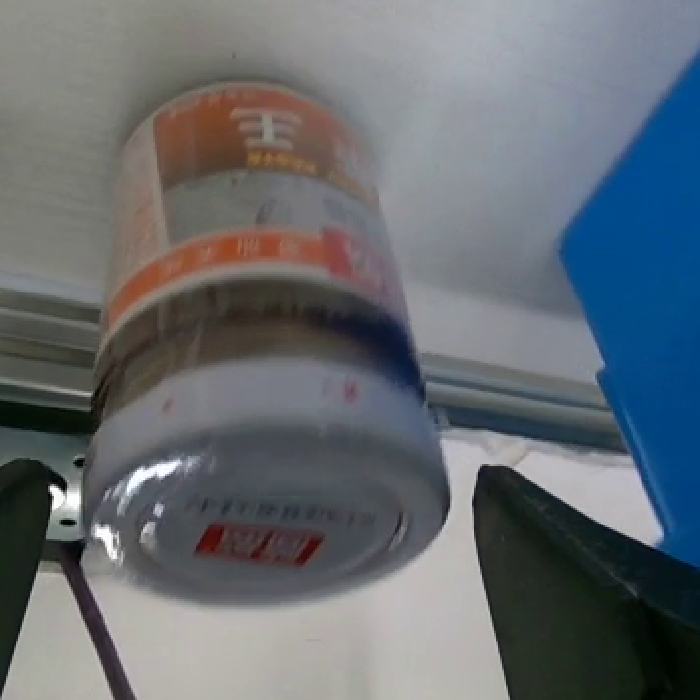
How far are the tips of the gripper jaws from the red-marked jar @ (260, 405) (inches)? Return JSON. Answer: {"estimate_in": 1.6}
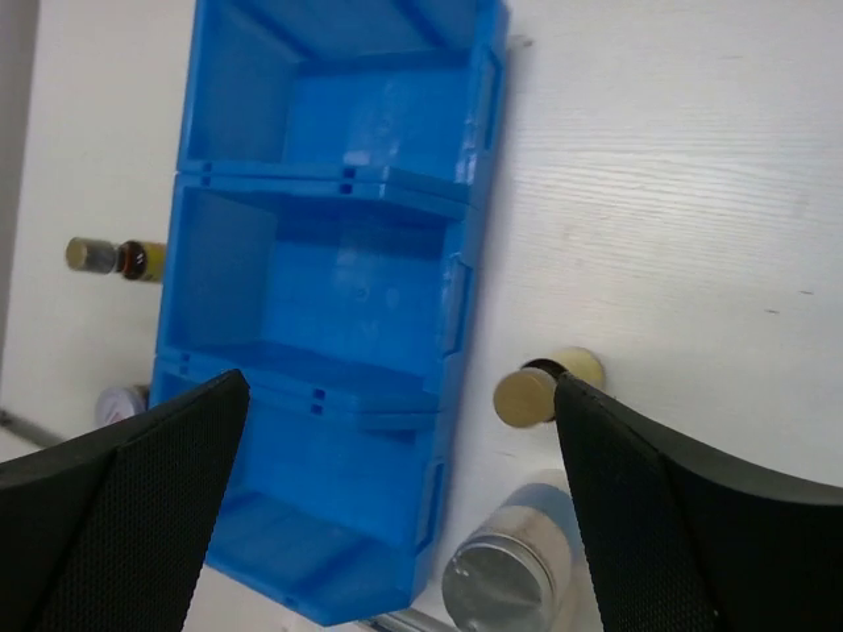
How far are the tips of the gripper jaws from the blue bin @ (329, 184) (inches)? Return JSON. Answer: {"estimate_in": 9.4}
